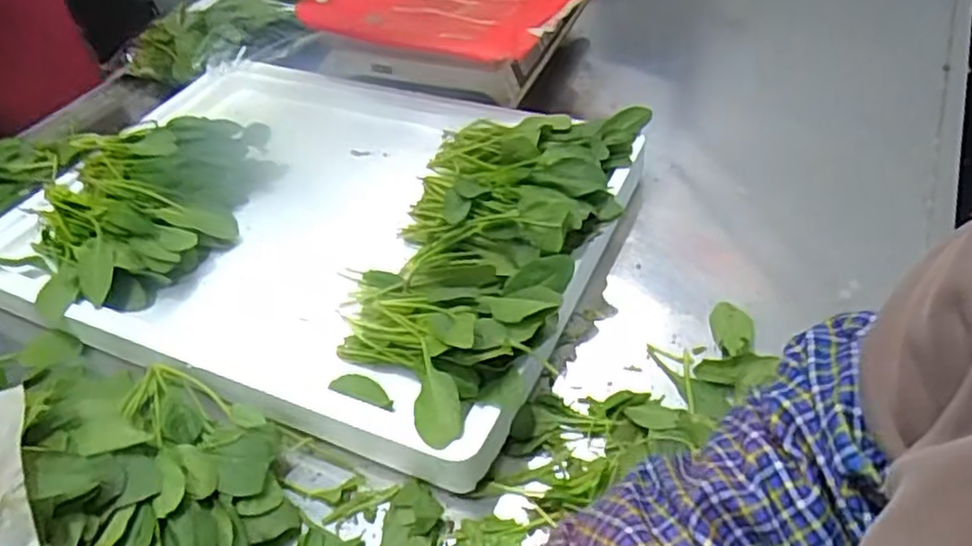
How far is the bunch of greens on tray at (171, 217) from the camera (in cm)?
76.4
